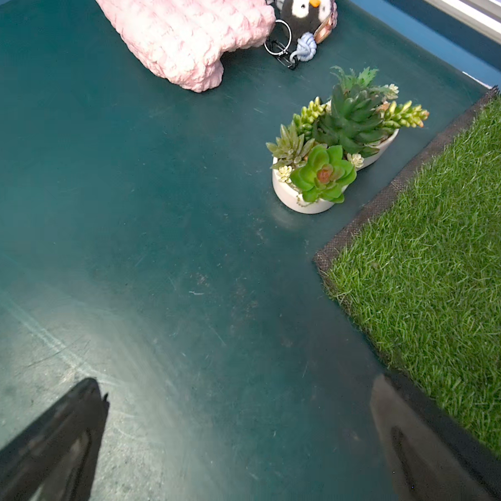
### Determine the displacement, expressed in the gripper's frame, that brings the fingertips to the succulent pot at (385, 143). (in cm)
right 15.7, then up 4.0, then forward 24.7

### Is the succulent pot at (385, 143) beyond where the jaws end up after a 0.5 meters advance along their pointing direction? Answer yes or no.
No

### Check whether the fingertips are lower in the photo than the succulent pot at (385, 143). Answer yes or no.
Yes

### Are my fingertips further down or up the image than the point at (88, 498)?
Up

